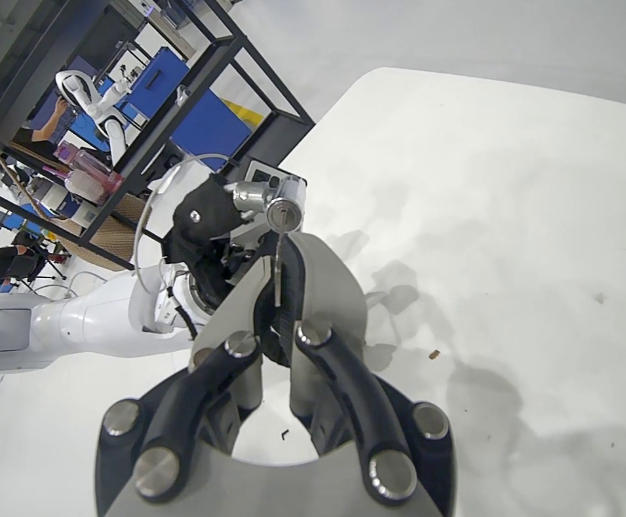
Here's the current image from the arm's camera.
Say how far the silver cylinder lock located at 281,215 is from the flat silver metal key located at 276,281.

2in

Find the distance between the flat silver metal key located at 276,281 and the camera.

5in

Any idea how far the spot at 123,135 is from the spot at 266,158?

94in

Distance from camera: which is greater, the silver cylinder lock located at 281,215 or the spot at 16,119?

The spot at 16,119

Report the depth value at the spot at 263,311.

5in

